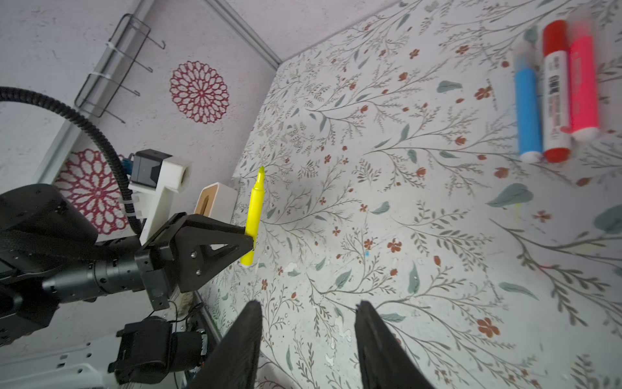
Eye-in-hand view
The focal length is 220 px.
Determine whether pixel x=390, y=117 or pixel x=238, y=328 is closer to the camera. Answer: pixel x=238, y=328
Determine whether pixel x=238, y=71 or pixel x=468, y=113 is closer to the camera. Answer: pixel x=468, y=113
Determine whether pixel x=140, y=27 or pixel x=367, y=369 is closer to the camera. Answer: pixel x=367, y=369
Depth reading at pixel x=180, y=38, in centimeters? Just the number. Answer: 62.1
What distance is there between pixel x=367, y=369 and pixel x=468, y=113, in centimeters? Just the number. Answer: 29.1
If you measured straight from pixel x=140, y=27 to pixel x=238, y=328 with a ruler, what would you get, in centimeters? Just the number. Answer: 74.6
